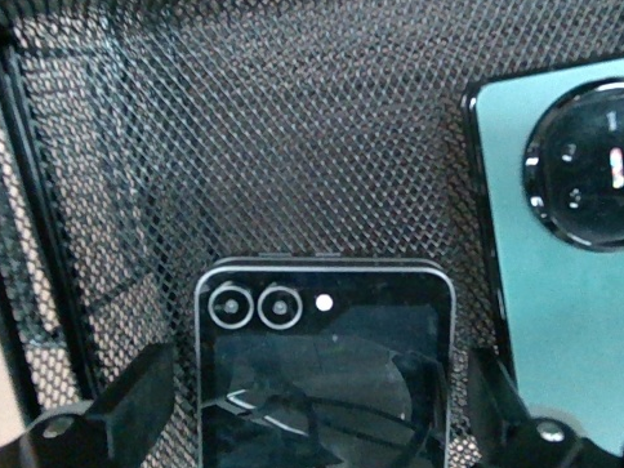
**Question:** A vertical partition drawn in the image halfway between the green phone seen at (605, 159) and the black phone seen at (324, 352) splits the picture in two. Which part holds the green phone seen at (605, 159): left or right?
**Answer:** right

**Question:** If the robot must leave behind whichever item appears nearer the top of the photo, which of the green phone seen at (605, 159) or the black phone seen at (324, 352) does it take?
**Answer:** the black phone

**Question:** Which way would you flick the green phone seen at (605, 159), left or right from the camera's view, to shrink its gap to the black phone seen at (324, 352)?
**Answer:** left

